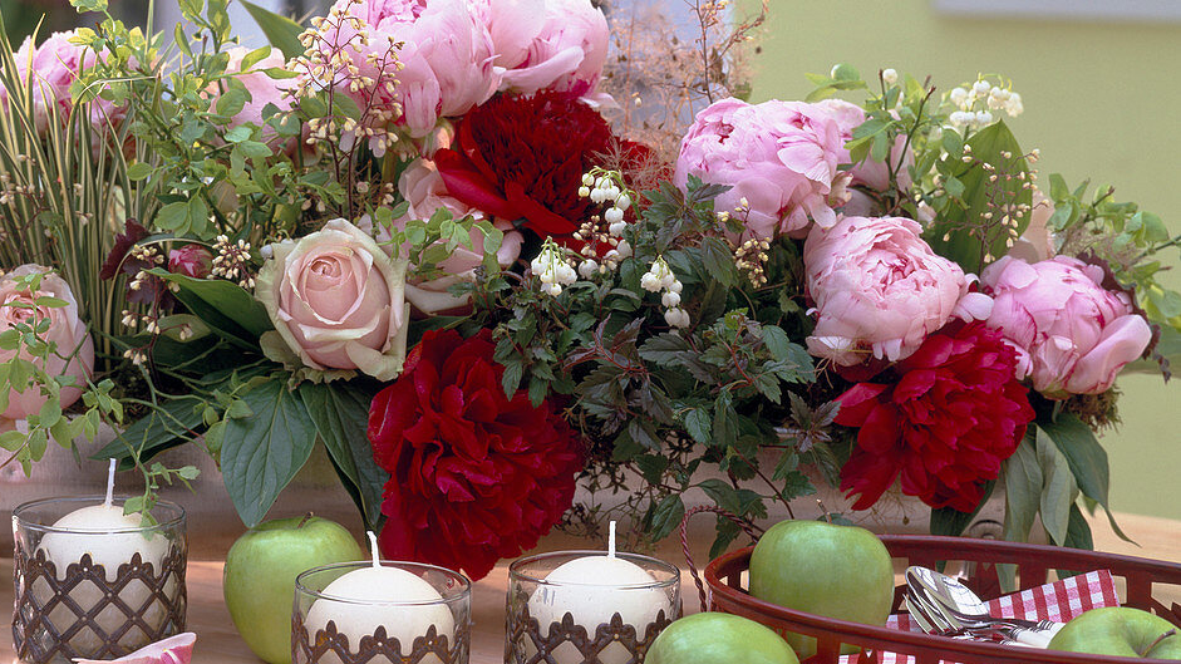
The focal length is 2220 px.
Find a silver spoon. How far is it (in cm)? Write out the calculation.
Pixel: (968, 610)
Edges: (908, 588), (1051, 640)
Size in the image = √((1051 - 908)² + (640 - 588)²) = 152 px
Real size ≈ 7.8 cm
Depth = focal length · real size / size in the image = 2220 · 7.8 / 152 = 113.9 cm
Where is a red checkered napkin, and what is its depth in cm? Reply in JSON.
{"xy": [1020, 609], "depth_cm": 116.4}
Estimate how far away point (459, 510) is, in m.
1.20
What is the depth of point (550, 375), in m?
1.20
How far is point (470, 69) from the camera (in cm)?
124.7
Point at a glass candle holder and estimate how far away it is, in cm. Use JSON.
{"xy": [380, 655], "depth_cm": 105.9}
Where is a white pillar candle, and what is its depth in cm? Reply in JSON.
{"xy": [388, 613], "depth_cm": 106.1}
